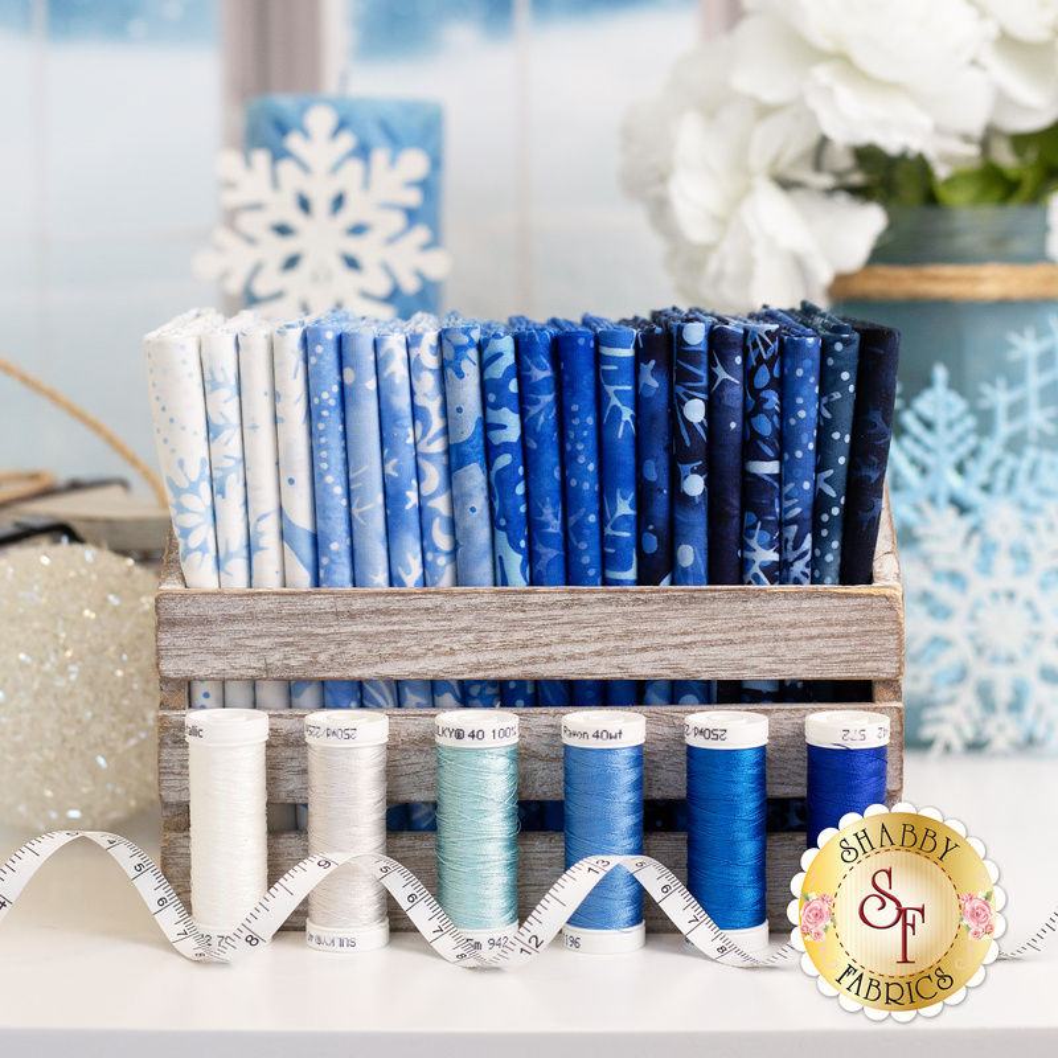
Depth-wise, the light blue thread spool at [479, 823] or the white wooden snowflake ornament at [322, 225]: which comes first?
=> The light blue thread spool.
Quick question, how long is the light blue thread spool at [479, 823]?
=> 6.5 cm.
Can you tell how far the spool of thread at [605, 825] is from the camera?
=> 50.1 cm.
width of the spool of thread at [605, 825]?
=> 2.1 cm.
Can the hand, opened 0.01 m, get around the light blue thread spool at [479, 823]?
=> No.
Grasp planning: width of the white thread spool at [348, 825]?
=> 2.1 cm.
